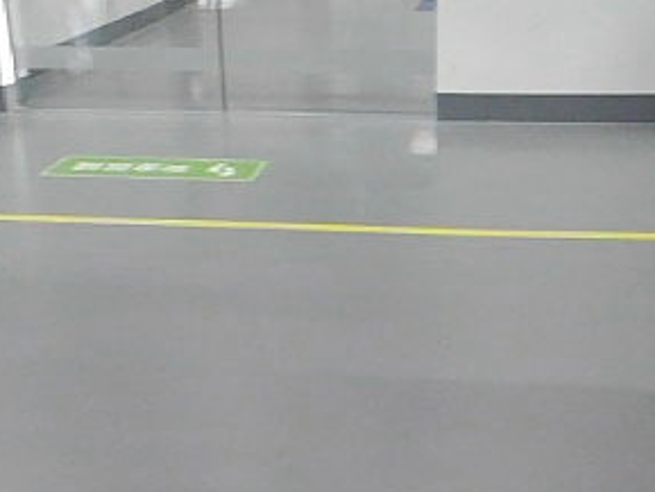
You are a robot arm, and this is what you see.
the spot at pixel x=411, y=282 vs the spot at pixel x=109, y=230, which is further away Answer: spot at pixel x=109, y=230
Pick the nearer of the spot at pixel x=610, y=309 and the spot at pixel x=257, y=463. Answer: spot at pixel x=257, y=463
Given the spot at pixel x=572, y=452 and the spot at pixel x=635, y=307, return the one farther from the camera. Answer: spot at pixel x=635, y=307
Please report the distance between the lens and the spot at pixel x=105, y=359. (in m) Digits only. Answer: 2.38
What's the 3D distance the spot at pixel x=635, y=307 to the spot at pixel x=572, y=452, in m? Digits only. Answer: 0.73
